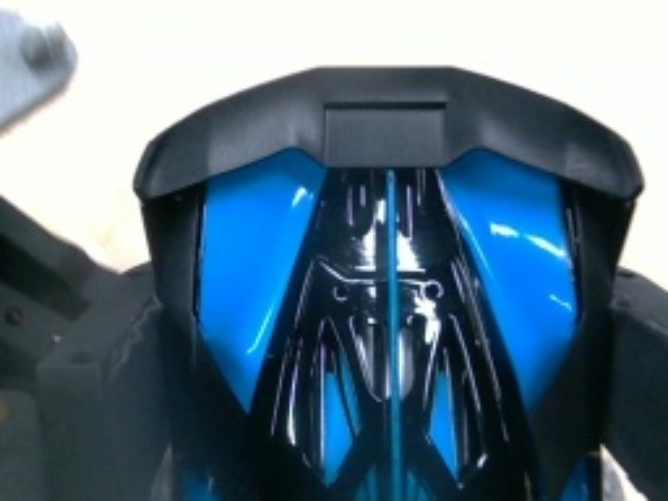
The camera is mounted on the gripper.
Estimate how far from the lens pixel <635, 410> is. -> 7.6 centimetres.
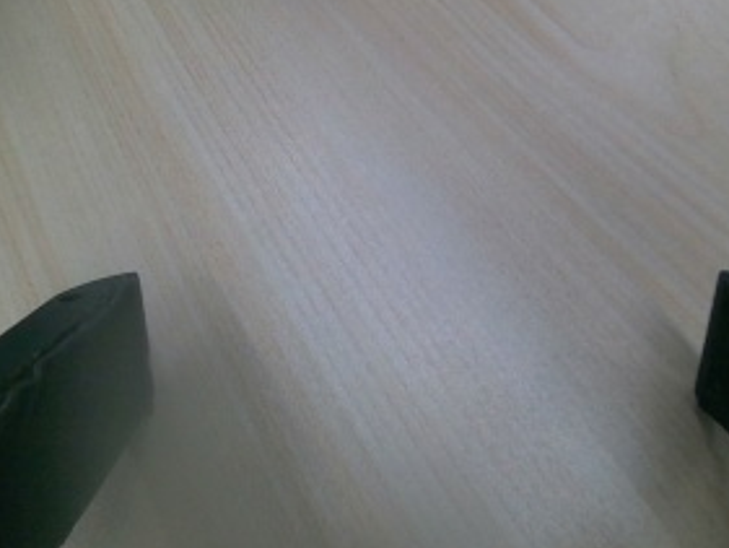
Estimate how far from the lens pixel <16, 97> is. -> 12.8 centimetres.
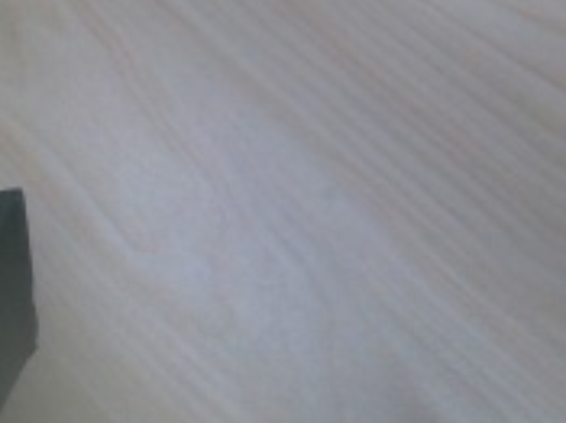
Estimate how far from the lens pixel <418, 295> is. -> 17.8 centimetres.
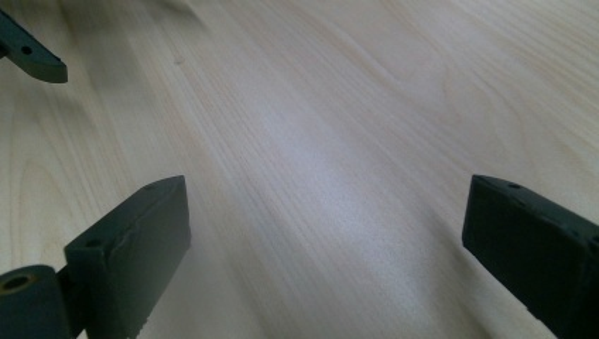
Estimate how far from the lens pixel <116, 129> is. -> 14.2 centimetres.
